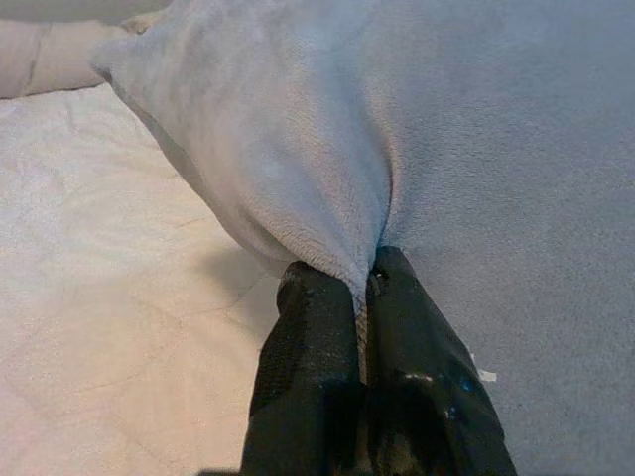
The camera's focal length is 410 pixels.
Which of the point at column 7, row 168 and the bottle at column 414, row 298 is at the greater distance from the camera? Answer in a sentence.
I don't see a bottle.
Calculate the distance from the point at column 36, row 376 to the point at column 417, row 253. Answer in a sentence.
The 3D distance between the point at column 36, row 376 and the point at column 417, row 253 comes to 344mm.
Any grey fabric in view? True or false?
true
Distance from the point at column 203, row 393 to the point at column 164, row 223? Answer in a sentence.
The real-world distance between the point at column 164, row 223 and the point at column 203, row 393 is approximately 225mm.
